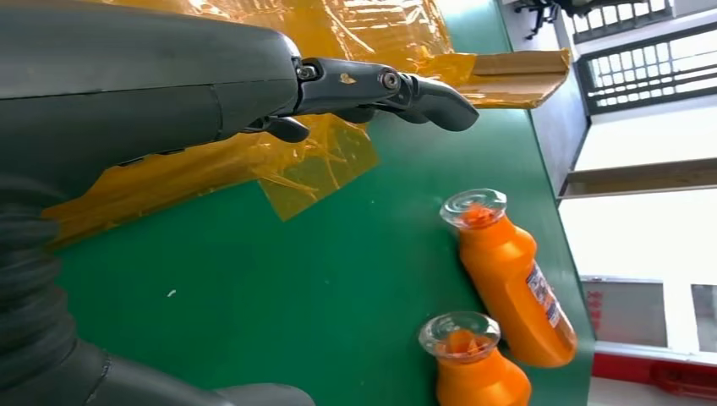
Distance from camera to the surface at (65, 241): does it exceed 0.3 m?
no
